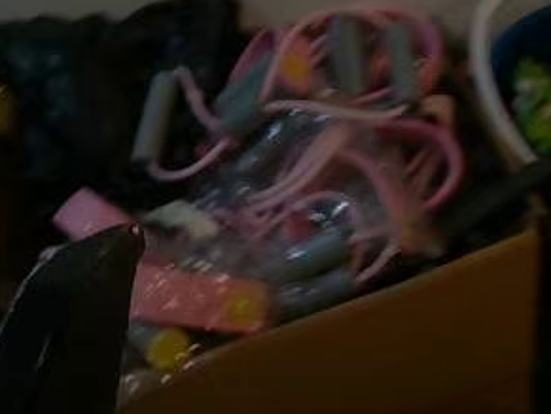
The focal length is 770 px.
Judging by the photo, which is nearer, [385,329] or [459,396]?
[385,329]

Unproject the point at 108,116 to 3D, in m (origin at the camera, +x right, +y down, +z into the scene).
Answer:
(-0.174, -0.096, 0.816)

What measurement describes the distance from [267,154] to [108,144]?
0.168m

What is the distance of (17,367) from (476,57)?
761mm

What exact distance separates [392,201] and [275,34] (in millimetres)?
231

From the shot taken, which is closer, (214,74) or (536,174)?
(536,174)

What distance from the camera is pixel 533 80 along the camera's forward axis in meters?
0.826

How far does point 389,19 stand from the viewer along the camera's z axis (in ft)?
2.667

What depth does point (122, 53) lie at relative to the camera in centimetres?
86.0

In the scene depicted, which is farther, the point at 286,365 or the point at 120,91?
the point at 120,91

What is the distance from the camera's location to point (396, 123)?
0.753 m

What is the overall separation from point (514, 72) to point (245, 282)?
0.407m

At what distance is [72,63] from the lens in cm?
82.6

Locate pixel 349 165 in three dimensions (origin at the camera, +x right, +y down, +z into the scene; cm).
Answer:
(7.0, -4.1, 73.4)

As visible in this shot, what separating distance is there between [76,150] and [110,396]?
74.3 centimetres

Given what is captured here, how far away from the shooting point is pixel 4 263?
32.19 inches

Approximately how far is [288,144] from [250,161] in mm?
45

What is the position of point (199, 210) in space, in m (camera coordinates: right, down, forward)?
(-0.074, 0.002, 0.764)

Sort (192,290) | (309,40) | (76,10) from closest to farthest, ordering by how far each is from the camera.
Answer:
(192,290), (309,40), (76,10)

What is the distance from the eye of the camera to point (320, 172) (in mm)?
732

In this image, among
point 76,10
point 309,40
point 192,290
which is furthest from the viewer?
point 76,10

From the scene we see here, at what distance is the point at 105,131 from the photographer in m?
0.810

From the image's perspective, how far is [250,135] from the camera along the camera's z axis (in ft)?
2.559
